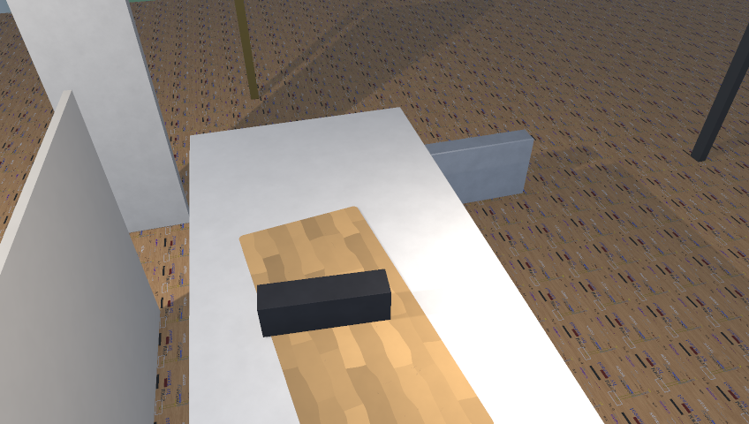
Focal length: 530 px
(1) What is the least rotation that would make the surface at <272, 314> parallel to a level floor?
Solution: 90°.
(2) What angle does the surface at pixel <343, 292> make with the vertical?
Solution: 90°.
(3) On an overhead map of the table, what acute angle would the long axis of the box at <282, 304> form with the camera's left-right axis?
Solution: 10°.
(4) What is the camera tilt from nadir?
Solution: 51°.
